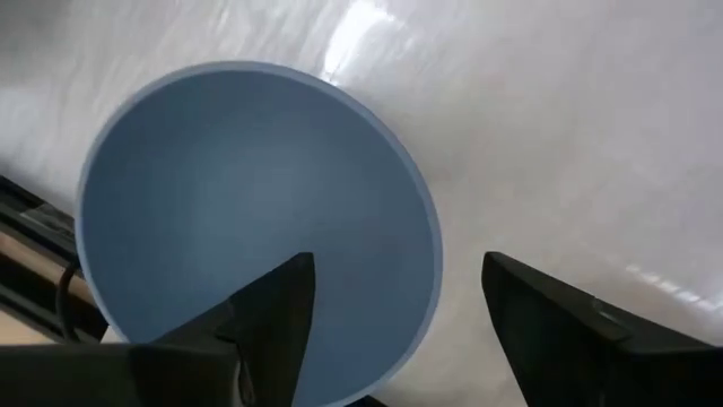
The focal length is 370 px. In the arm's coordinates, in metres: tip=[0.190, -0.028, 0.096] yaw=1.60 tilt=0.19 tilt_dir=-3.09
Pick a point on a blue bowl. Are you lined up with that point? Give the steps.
Blue bowl: at (250, 215)
Going straight down, the gripper lands at: (386, 222)
Offset right in the picture: about -0.071 m
Offset up in the picture: about 0.003 m
Picture right, in the arm's axes = (cos(yaw), sin(yaw)) = (cos(1.60), sin(1.60)) = (-0.029, 1.000)
Picture up, in the arm's axes = (-sin(yaw), cos(yaw)) = (-1.000, -0.029)
Move = offset right * picture right + offset up * picture up = -0.071 * (-0.029, 1.000) + 0.003 * (-1.000, -0.029) = (-0.001, -0.071) m
Target = tip + move = (0.190, -0.028) + (-0.001, -0.071) = (0.189, -0.099) m
Length of the move = sqrt((-0.001)^2 + (-0.071)^2) = 0.071 m
Lined up (within 0.02 m)? 0.071 >= 0.02, so no
